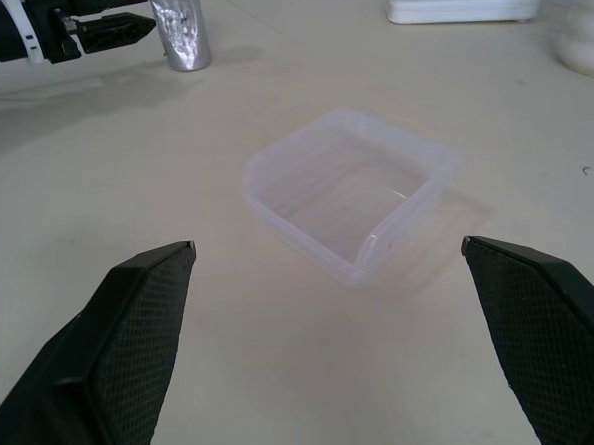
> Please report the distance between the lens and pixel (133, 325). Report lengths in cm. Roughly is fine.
7 centimeters.
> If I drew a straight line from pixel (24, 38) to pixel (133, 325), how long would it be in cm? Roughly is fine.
Just about 40 centimeters.
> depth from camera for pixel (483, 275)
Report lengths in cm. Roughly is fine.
9 centimeters, roughly.
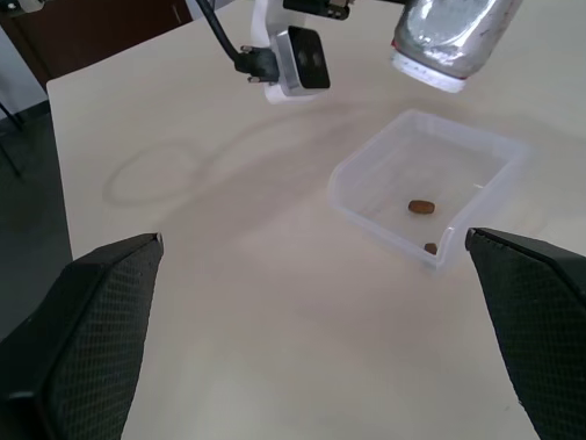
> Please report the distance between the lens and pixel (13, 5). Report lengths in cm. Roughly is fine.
28 centimeters.
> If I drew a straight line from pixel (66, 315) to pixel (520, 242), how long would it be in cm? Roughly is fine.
Just about 8 centimeters.
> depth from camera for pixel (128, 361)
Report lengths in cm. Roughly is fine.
8 centimeters, roughly.
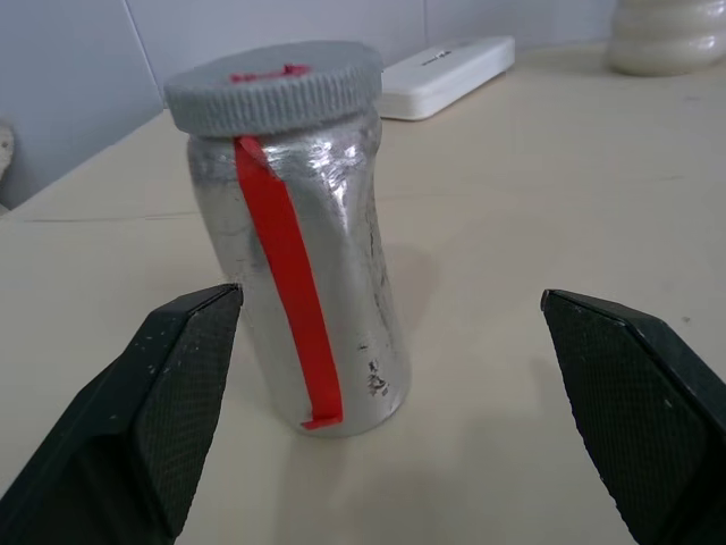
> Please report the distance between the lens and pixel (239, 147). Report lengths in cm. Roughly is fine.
10 centimeters.
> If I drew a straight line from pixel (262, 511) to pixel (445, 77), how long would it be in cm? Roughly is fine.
Just about 40 centimeters.
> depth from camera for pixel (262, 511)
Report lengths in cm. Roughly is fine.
13 centimeters, roughly.
